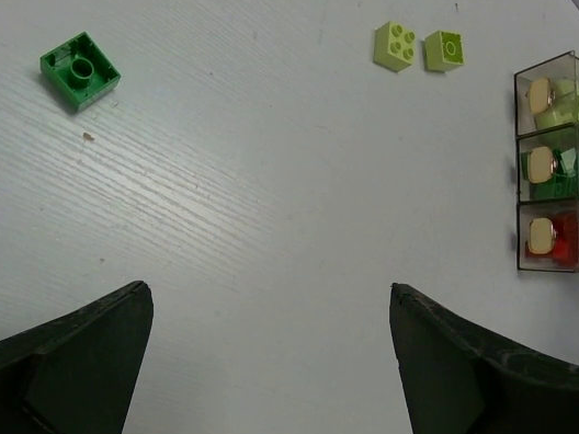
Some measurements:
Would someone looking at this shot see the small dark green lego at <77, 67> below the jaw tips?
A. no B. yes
A
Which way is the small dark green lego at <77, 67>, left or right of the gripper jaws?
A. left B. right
A
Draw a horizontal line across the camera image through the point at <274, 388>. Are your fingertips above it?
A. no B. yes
B
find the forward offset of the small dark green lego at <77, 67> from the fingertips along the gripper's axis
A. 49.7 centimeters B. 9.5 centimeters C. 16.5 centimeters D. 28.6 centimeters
C
